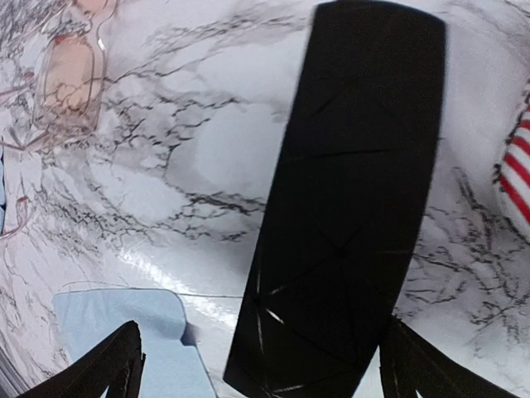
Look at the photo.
Sideways, where's the light blue cloth seen at (89, 315) compared to the fingertips, in inches? A rough figure will do. 5 inches to the left.
How far forward of the tool tip is the light blue cloth seen at (89, 315), along the tool axis, in inches? A rough figure will do. Around 2 inches.
